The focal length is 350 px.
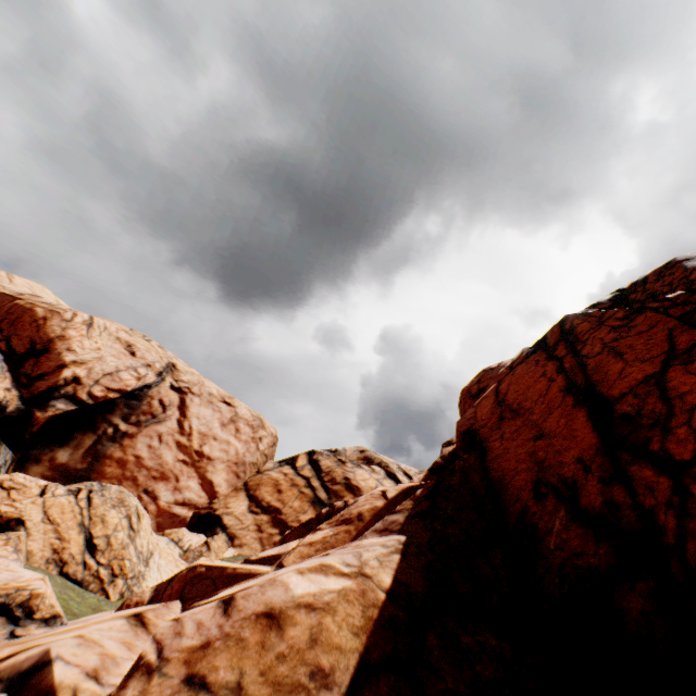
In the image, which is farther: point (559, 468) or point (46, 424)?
point (46, 424)

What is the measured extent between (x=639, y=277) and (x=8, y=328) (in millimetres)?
39123

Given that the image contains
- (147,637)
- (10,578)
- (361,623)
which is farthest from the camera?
(10,578)

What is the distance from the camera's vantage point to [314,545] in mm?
12617

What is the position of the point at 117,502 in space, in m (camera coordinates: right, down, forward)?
(-13.36, 9.00, 20.22)

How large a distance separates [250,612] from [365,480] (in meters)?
31.2

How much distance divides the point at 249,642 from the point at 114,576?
51.6ft

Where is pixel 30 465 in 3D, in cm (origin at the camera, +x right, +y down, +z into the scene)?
(-2353, 876, 2583)

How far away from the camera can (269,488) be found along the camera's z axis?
34.2 m

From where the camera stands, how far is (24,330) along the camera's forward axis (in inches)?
1038

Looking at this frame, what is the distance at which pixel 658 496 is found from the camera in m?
7.34

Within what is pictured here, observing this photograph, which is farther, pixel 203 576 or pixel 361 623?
pixel 203 576

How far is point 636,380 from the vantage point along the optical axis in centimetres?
907

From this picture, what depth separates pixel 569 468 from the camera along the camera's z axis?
9516 millimetres

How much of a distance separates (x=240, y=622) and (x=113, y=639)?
5.13 meters

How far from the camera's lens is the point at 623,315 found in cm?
1086

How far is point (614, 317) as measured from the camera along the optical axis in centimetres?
1109

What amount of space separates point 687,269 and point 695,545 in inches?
355

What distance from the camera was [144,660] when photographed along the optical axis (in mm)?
5543

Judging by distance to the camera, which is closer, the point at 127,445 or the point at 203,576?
the point at 203,576

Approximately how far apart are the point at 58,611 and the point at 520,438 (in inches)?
622

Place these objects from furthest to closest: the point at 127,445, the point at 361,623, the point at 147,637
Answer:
the point at 127,445 > the point at 147,637 > the point at 361,623

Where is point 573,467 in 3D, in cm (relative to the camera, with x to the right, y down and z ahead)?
(610, 322, 941)
